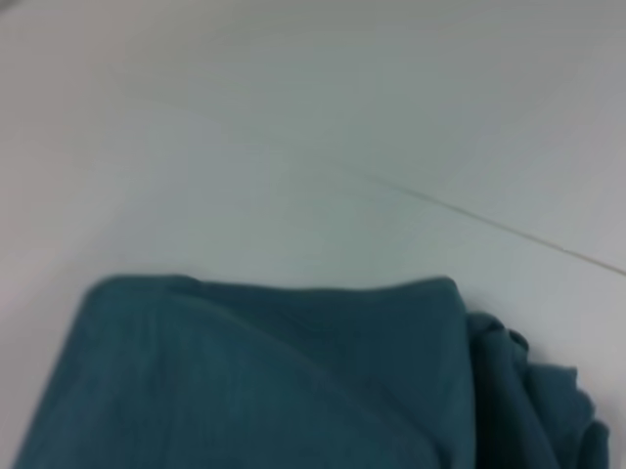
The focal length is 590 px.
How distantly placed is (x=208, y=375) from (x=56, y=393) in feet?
0.29

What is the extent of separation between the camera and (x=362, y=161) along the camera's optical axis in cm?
43.5

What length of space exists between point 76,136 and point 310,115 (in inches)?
8.06

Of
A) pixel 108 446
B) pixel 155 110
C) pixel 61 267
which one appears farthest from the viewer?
pixel 155 110

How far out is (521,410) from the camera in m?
0.29

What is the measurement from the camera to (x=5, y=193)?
47.5cm

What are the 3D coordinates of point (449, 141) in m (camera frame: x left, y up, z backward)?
(-0.095, 0.070, -0.435)

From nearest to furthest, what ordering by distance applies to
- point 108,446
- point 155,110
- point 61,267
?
point 108,446 < point 61,267 < point 155,110

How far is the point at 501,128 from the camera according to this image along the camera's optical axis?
1.426 ft

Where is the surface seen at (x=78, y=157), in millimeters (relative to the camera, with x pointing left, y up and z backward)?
(198, 65, -492)

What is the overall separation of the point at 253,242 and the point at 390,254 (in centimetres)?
9.3

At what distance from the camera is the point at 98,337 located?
1.201 ft

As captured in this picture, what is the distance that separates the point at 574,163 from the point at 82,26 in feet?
1.73

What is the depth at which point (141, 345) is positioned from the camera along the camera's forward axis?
0.36m

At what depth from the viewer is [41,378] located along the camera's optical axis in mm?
351

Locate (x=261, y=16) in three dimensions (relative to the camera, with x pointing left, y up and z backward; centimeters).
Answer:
(5.9, 22.5, -60.9)

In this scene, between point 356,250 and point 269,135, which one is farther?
point 269,135

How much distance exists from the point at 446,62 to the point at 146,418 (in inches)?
14.24

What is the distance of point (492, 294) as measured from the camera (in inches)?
13.48

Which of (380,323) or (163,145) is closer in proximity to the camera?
(380,323)

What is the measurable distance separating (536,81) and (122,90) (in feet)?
1.19

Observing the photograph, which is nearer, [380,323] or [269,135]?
[380,323]

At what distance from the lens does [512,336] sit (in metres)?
0.32
